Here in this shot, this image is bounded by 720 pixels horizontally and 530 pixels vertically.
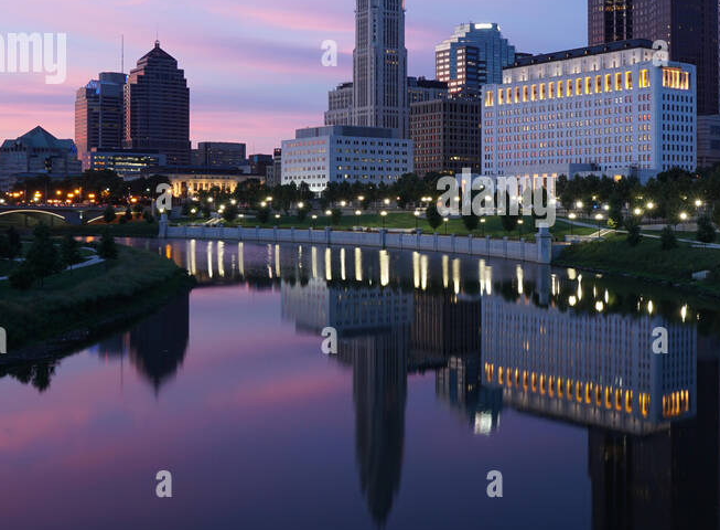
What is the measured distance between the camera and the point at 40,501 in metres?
26.2

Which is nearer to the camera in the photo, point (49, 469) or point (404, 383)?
point (49, 469)

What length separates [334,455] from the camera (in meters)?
29.7

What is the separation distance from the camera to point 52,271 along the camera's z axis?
63214 mm

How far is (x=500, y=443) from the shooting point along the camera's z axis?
102 feet

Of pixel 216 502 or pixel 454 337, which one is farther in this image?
pixel 454 337

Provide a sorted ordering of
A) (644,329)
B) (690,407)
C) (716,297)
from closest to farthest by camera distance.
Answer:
(690,407)
(644,329)
(716,297)

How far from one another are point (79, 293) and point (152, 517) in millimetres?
37558

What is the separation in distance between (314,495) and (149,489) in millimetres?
5017

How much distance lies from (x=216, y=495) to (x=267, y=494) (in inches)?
56.5

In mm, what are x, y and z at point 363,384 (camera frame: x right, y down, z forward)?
(273, 5717, 41811)

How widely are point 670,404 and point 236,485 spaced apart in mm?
18320

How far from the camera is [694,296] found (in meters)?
66.2

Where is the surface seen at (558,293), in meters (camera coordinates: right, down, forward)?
(17.14, 2.46, 72.82)

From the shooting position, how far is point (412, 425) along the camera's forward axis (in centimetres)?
3399

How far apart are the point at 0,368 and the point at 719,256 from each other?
57092mm

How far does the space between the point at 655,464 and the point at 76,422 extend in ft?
71.1

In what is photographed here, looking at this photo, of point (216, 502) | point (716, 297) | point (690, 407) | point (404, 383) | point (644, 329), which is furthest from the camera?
point (716, 297)

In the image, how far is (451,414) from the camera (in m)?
35.6

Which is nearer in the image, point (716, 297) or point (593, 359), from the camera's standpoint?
point (593, 359)

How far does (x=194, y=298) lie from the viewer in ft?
249

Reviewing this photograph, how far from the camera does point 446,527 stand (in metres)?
22.7

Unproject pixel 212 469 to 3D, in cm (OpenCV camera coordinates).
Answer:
(-458, 652, 2875)
